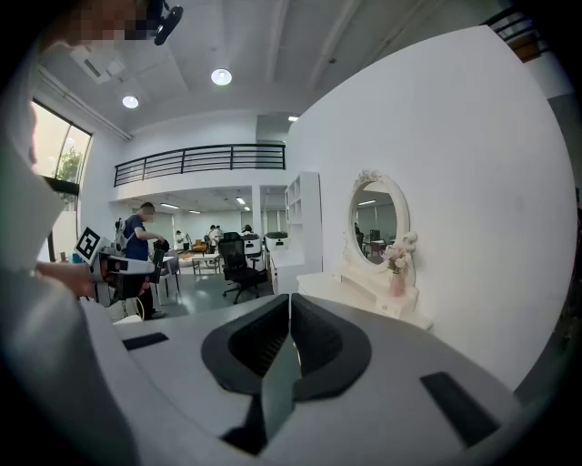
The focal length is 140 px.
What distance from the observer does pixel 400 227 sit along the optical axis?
0.615 meters

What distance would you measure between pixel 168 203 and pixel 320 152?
5.884 m

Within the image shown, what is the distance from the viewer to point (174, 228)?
5.137 metres

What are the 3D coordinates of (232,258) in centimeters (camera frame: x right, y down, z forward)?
(-108.4, 49.6, 237.2)

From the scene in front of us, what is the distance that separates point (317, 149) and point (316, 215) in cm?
85.9

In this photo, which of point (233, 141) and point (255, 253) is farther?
point (233, 141)

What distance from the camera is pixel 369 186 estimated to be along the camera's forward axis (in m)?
0.846

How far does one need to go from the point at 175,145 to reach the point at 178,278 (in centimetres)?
405.2

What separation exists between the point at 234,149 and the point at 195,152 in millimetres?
1159

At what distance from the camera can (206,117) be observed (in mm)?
3291

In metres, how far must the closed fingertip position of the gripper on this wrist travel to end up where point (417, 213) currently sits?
0.777

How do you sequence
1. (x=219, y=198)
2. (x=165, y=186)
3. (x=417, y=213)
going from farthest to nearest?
(x=219, y=198) > (x=165, y=186) > (x=417, y=213)

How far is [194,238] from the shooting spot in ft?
17.599

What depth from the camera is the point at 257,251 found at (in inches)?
111.41

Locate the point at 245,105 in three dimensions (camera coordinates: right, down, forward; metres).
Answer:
(-1.367, -3.748, 3.147)

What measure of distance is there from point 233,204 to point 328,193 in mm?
4833

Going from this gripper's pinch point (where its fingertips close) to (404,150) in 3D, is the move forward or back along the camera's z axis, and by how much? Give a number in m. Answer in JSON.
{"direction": "forward", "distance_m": 0.446}

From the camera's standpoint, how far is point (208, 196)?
4.261 metres

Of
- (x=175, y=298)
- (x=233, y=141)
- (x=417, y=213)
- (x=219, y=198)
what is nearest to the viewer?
(x=417, y=213)

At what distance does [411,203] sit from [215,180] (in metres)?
4.004

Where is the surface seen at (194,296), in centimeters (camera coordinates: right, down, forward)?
(-185.5, 124.3, 215.2)

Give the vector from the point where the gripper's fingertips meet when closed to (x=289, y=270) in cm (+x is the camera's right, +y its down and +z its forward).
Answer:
(-2.0, 42.6, 150.6)

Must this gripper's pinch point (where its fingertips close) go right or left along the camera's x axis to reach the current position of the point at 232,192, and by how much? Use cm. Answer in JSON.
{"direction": "left", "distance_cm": 190.5}

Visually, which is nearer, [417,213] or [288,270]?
[417,213]

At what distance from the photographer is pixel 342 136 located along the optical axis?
1078 mm

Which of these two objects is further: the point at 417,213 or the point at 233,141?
the point at 233,141

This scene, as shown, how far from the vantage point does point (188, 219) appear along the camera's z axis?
17.457ft
